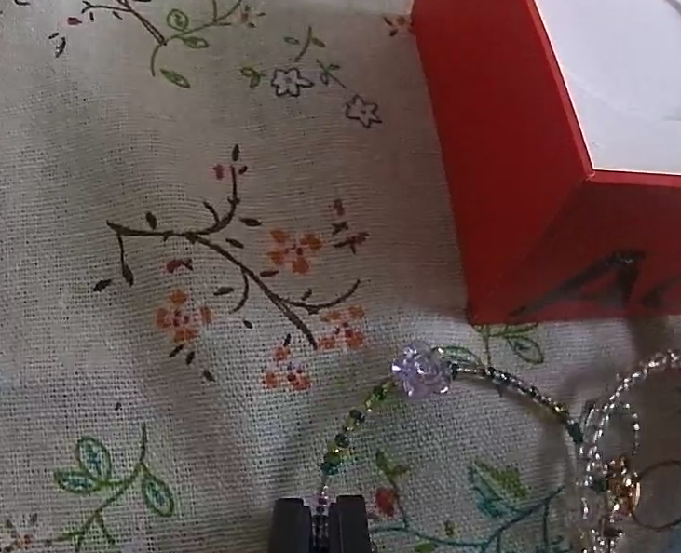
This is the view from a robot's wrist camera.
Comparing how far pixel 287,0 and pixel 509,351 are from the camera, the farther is pixel 287,0.
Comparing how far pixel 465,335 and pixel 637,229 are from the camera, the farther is pixel 465,335.
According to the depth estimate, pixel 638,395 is 140 mm from the camera.
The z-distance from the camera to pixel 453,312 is 140 mm.
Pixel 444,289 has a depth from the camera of 142 mm.
